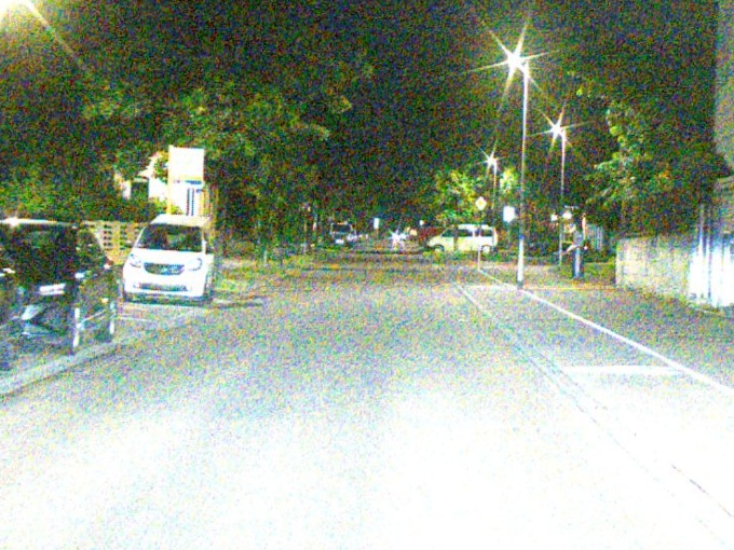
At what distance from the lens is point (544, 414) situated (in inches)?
585

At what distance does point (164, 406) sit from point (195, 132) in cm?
2905

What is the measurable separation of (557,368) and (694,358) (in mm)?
2177

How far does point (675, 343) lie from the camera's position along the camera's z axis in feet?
77.2

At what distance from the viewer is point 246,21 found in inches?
1799

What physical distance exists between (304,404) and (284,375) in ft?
9.78

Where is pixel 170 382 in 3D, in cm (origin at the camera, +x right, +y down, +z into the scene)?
(-192, 100, 1715)

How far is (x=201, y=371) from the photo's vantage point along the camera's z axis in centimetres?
1852

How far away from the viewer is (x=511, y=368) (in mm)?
19929

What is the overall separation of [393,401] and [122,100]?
2941 centimetres

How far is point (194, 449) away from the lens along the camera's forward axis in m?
12.1

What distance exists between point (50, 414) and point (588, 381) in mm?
6044

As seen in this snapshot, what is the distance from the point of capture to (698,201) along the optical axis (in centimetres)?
3675

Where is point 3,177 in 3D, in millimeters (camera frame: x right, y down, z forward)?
(-9990, -2576, 48519)

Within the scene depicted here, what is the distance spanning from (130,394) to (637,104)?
29574 millimetres

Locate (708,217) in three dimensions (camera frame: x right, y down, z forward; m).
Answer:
(7.05, -1.13, 35.66)

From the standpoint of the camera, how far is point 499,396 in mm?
16497

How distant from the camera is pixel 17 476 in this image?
10.8 m
